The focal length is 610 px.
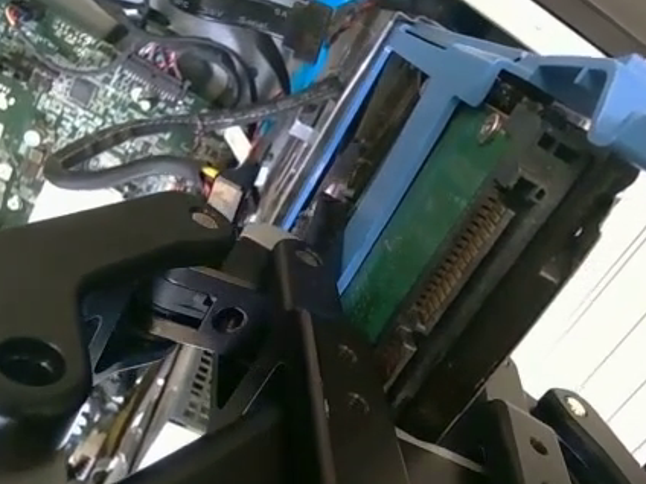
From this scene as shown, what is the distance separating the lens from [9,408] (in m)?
0.063

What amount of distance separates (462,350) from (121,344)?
0.061 metres

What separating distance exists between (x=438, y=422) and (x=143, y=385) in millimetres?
266

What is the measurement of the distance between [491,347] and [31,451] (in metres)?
0.075

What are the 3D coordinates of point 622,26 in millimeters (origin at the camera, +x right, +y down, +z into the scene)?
(85, -62, 171)

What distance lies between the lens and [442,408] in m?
0.110

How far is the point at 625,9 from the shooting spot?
17.0cm

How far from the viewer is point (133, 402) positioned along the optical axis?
356 millimetres

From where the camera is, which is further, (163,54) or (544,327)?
(544,327)

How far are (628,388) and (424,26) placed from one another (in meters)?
0.352

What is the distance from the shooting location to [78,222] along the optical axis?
95mm

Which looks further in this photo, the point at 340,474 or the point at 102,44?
the point at 102,44

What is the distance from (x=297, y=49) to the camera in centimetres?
14.5

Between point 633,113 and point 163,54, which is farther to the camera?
point 163,54

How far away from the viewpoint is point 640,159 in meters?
0.084

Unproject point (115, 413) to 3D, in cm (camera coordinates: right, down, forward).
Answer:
(-13.3, 11.0, 38.5)

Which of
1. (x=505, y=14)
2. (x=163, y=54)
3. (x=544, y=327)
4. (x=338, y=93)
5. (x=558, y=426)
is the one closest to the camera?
(x=558, y=426)

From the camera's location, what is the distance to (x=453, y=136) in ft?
0.416

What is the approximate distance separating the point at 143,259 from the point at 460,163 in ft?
0.206

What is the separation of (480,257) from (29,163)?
1.000 feet

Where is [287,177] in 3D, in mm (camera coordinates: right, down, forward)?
(-14, -25, 235)

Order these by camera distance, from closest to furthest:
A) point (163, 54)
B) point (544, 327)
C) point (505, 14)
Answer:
point (505, 14) < point (163, 54) < point (544, 327)

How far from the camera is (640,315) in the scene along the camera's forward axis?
1.291 ft
